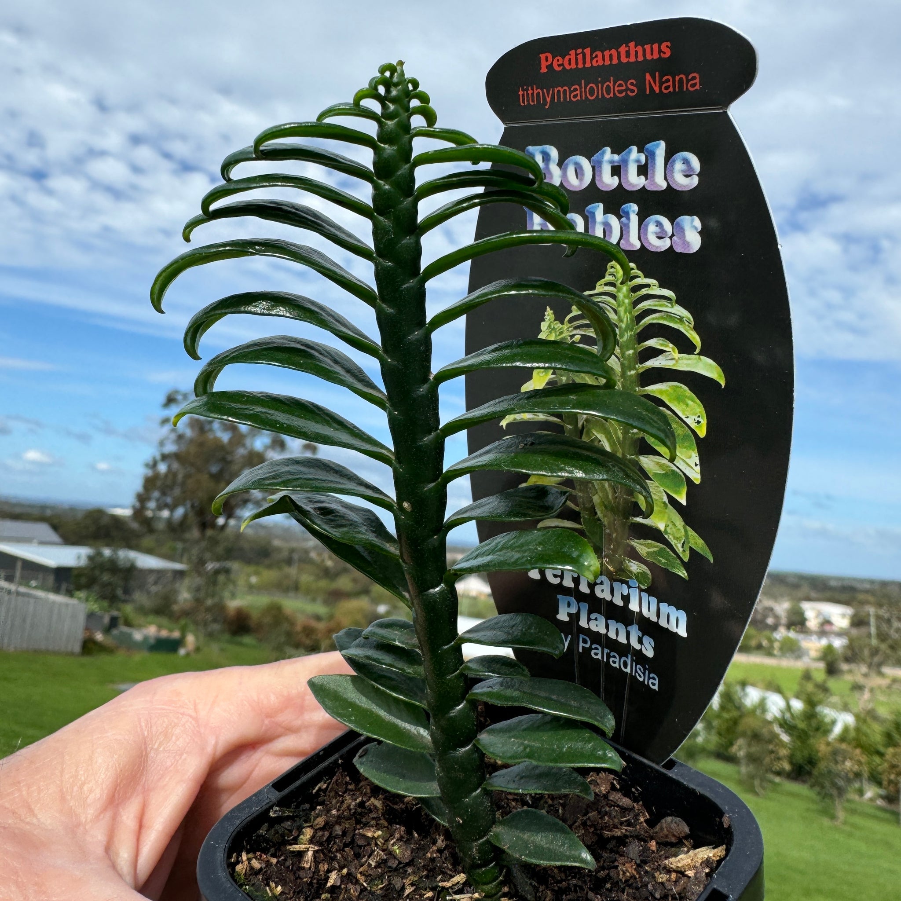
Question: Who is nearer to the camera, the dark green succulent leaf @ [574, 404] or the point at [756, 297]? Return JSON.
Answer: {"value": "dark green succulent leaf @ [574, 404]"}

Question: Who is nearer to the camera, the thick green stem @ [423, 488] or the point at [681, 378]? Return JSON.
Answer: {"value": "thick green stem @ [423, 488]"}

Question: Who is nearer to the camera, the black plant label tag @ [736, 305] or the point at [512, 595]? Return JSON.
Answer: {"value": "black plant label tag @ [736, 305]"}

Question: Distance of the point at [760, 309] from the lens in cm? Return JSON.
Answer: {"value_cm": 17.0}

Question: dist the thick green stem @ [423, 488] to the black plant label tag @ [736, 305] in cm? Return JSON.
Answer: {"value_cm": 6.0}

